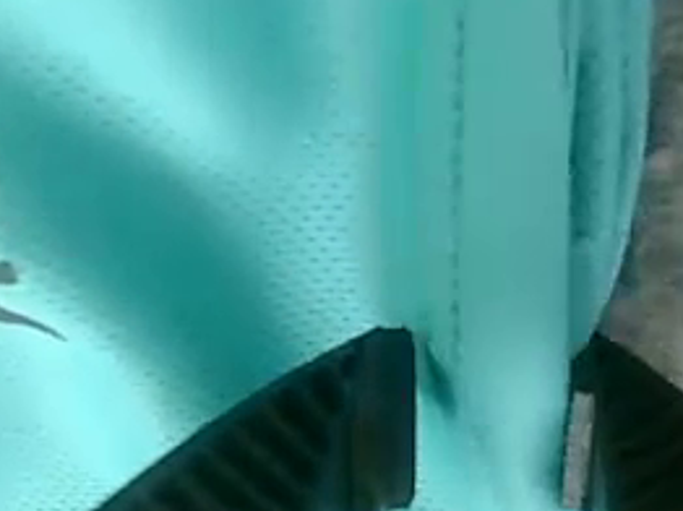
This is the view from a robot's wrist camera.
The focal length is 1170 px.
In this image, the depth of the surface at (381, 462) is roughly 119mm.
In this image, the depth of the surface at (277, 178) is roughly 114mm.
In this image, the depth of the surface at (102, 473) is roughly 138mm.
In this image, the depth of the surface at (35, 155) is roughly 114mm.
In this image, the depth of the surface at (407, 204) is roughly 114mm.
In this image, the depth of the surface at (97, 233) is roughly 118mm.
